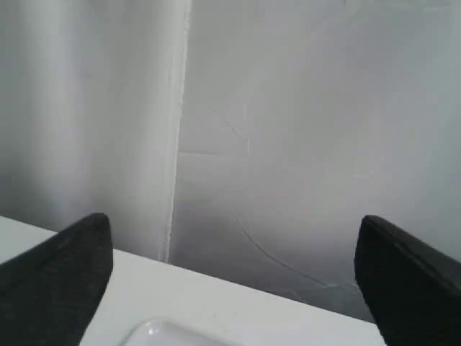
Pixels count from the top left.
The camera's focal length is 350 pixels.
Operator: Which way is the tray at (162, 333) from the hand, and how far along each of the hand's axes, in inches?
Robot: left: 3.3 / down: 11.5 / forward: 9.8
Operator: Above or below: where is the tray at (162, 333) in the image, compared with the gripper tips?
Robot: below
